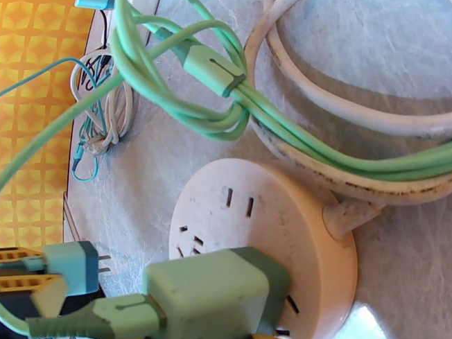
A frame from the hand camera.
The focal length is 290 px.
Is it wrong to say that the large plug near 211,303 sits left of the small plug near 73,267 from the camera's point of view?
yes
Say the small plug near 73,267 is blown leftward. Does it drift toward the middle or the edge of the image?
the edge
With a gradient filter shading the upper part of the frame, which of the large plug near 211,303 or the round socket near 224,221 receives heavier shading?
the round socket
